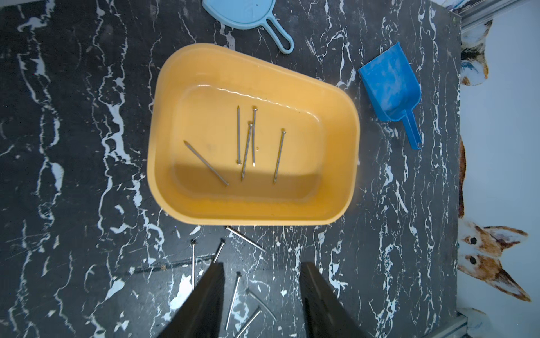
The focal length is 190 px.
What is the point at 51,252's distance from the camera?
7.50 inches

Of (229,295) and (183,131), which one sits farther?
(229,295)

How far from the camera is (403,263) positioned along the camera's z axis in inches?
15.71

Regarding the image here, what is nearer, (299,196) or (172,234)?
(172,234)

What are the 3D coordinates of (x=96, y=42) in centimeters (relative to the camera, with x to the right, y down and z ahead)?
(-17.8, -12.2, 20.0)

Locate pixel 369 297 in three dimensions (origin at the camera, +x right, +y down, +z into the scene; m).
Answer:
(0.205, 0.240, 0.364)

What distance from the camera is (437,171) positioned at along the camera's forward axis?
437mm

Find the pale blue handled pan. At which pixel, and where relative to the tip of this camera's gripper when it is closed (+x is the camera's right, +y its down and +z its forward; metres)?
[242, 11], offset (-0.029, -0.240, 0.154)

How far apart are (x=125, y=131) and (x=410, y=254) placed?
1.818 ft

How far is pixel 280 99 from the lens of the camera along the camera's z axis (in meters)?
0.264

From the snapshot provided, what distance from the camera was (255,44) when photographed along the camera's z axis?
26.4 cm

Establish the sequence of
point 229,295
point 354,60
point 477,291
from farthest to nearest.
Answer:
1. point 477,291
2. point 354,60
3. point 229,295

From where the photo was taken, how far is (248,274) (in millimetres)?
270

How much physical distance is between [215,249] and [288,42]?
297 millimetres

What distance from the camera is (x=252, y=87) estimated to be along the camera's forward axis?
0.785 feet

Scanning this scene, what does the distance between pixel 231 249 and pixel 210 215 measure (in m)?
0.090

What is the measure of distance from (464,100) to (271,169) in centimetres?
59.3

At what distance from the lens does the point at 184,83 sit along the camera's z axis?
0.217 m

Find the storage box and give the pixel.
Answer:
(163, 117)
